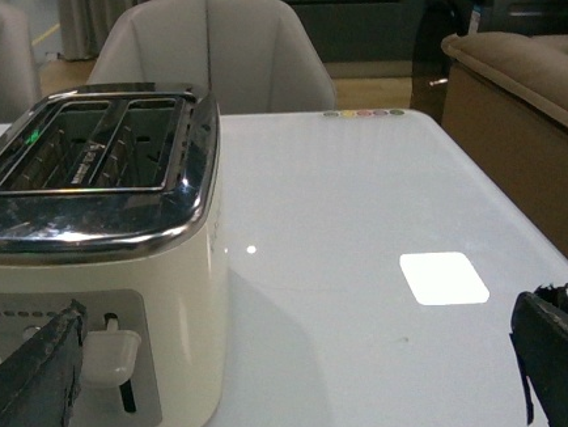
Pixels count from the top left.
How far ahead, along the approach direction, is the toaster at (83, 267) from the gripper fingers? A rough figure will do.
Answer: About 12 centimetres.
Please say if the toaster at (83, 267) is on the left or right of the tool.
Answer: Left.
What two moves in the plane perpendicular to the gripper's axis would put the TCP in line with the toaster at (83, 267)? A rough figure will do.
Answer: Left: 8 centimetres / down: 8 centimetres.
